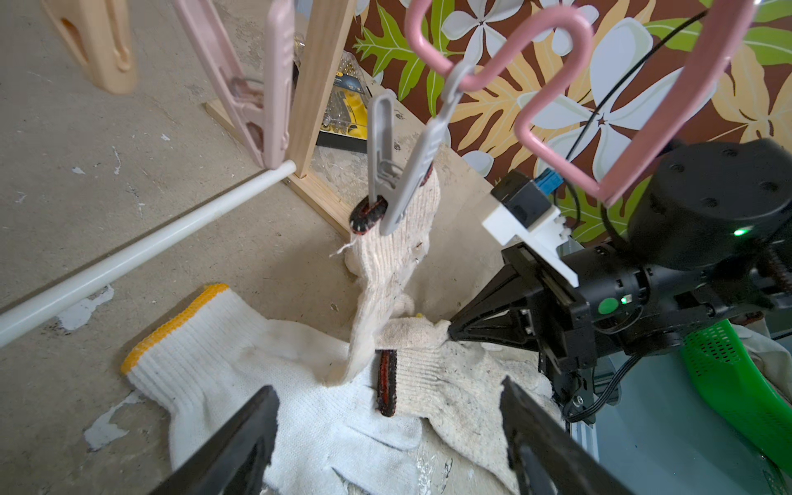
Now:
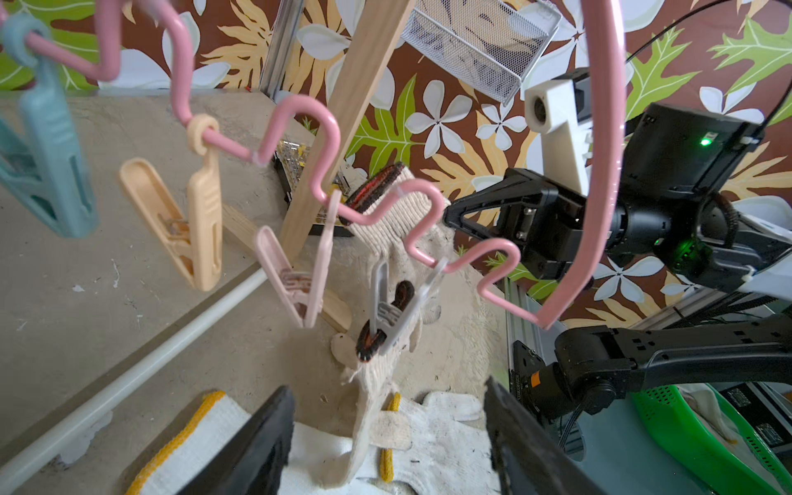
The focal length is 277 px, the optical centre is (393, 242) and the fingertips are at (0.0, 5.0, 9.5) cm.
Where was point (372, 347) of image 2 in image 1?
[369, 216]
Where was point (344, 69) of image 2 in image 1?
out of view
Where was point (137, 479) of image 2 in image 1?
[134, 351]
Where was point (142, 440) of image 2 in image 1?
[143, 320]
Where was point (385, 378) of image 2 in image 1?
[391, 273]
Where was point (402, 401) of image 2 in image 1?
[417, 315]
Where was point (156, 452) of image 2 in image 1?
[154, 330]
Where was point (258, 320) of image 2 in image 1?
[267, 224]
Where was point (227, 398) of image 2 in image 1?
[231, 291]
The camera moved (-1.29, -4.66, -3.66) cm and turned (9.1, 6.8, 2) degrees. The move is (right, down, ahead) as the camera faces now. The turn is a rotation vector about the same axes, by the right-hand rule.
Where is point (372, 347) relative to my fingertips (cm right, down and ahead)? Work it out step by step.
Same point in image 1: (369, 216)
Lens distortion: small, but non-square pixels can throw off triangulation
Estimated depth: about 15.7 cm
Right of the camera: about -1.2 cm
Down from the camera: about 5.6 cm
Offset = (right, down, depth) - fingertips = (-1.2, 5.6, 15.7) - (0.0, 5.0, 9.5) = (-1.2, 0.6, 6.2) cm
Between the fingers? no
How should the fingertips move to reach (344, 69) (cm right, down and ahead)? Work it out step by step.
Same point in image 1: out of view, so can't triangulate
Estimated depth: about 20.7 cm
Right of the camera: about -3.6 cm
Down from the camera: about -12.2 cm
Offset = (right, down, depth) - fingertips = (-3.6, -12.2, 20.7) - (0.0, 5.0, 9.5) = (-3.6, -17.2, 11.2) cm
Between the fingers? no
